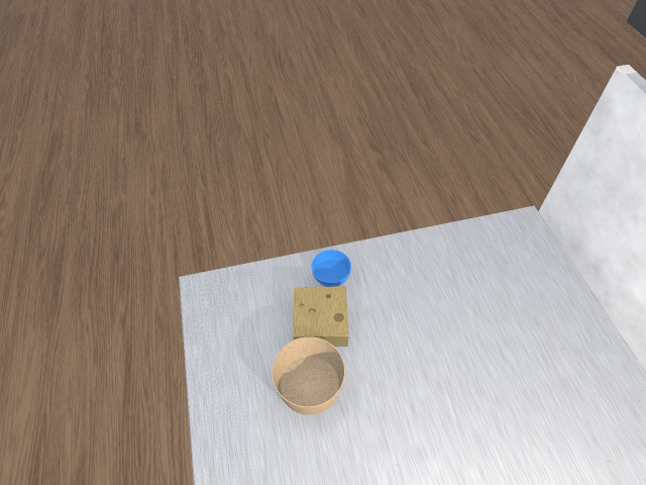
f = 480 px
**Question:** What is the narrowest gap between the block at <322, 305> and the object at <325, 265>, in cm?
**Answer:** Approximately 1.4 cm.

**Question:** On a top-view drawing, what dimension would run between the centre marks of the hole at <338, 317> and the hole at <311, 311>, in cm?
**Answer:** Approximately 4.5 cm.

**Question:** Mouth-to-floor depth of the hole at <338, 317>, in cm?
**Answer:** Approximately 0.9 cm.

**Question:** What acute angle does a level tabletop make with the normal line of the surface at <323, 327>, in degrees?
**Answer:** Approximately 90°.

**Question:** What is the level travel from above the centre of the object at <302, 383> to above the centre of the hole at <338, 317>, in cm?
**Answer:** Approximately 10.7 cm.

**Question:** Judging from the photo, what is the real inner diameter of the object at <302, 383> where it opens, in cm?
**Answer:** Approximately 10.5 cm.

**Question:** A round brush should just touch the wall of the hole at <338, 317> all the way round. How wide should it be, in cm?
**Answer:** Approximately 1.7 cm.

